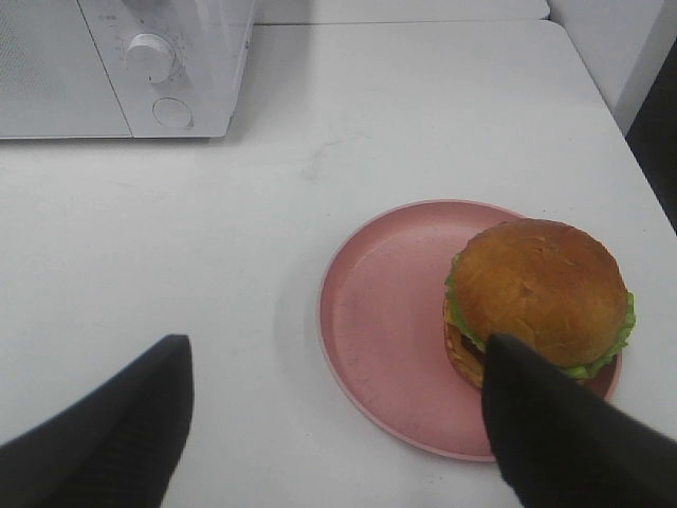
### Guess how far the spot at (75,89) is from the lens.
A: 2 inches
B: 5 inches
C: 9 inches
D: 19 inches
D

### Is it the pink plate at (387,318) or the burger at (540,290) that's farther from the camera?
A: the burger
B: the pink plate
B

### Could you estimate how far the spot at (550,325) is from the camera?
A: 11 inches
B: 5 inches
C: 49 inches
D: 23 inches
A

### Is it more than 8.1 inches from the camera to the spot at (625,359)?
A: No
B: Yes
B

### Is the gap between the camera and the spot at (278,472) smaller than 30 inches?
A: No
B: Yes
B

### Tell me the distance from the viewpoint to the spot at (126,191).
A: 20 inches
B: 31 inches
A

